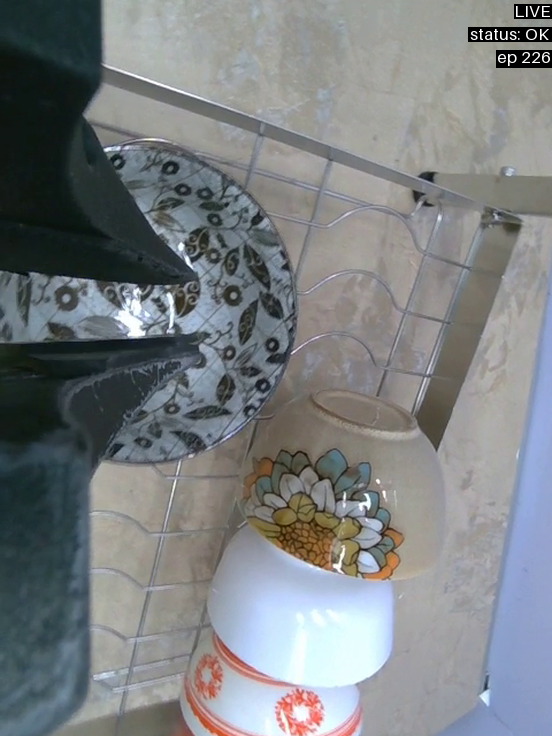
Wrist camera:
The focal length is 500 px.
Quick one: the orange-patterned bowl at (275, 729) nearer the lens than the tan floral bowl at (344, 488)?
Nope

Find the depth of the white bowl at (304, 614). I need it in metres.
Approximately 0.248 m

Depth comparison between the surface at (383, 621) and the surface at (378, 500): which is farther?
The surface at (383, 621)

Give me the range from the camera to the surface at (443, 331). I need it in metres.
Approximately 0.320 m

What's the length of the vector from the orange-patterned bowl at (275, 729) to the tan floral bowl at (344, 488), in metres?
Approximately 0.143 m

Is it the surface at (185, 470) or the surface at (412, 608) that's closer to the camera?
The surface at (185, 470)

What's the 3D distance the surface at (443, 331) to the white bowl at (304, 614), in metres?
Approximately 0.187 m

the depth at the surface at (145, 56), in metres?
Approximately 0.233 m

